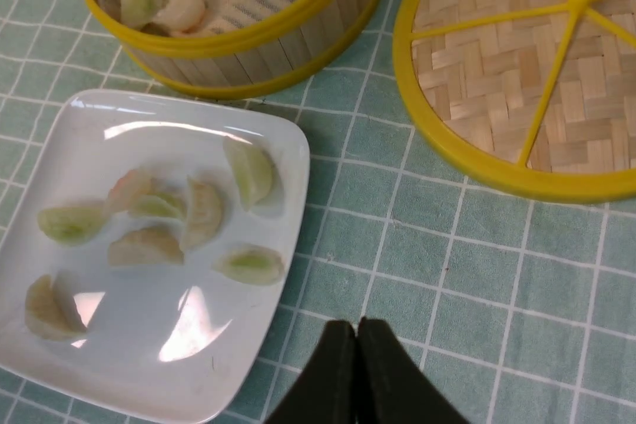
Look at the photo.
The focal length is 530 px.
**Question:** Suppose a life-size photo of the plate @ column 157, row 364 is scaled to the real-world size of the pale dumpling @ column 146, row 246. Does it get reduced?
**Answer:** yes

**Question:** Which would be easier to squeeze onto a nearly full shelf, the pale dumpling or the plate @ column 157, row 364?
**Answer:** the pale dumpling

